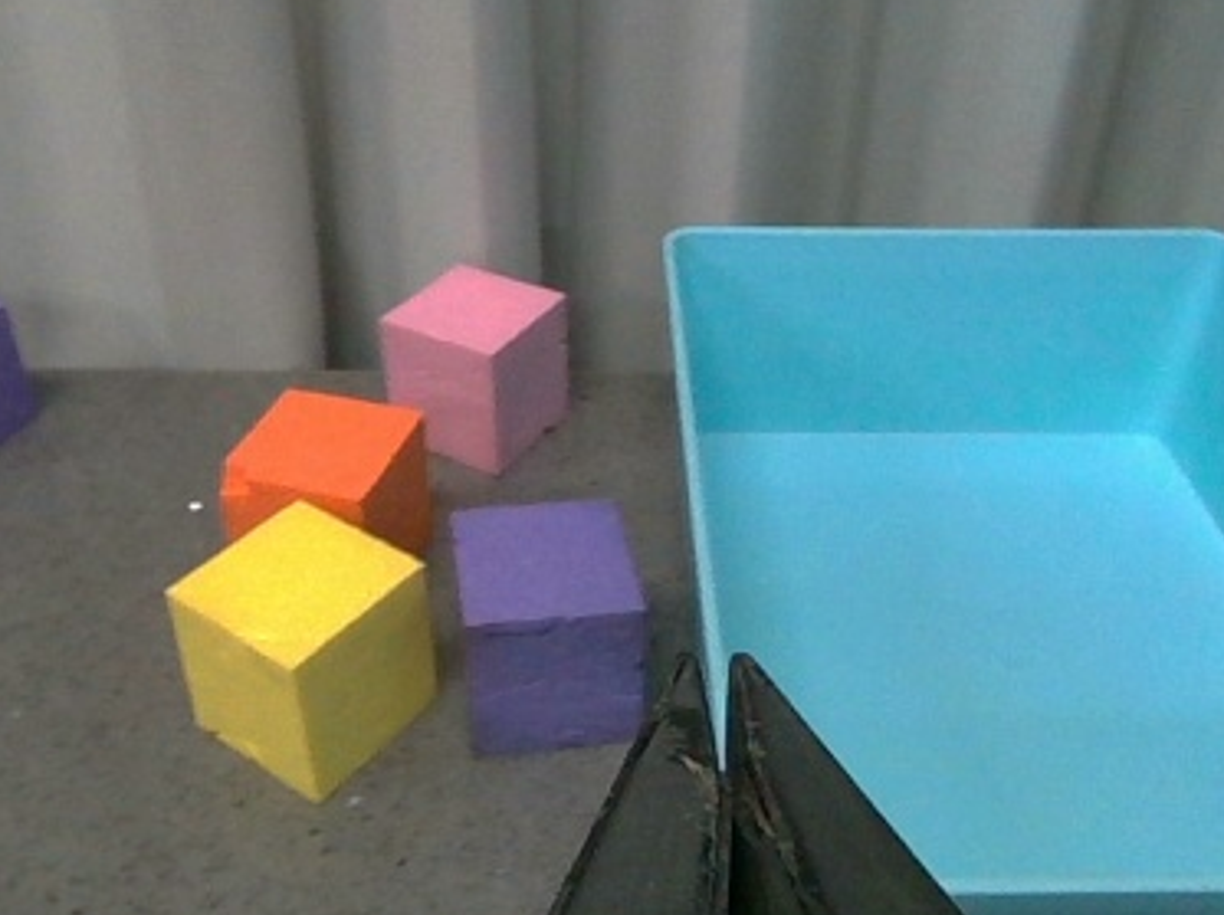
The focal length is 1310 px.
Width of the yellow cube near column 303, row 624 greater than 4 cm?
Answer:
yes
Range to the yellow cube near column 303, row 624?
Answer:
Estimated at 39.6 cm.
